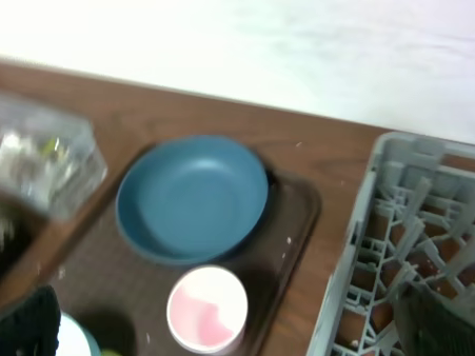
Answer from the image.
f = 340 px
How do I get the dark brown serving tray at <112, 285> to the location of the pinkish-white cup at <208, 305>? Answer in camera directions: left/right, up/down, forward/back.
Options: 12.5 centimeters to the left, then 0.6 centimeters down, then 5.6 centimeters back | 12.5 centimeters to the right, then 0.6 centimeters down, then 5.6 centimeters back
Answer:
12.5 centimeters to the right, then 0.6 centimeters down, then 5.6 centimeters back
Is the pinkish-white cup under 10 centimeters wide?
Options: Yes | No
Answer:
Yes
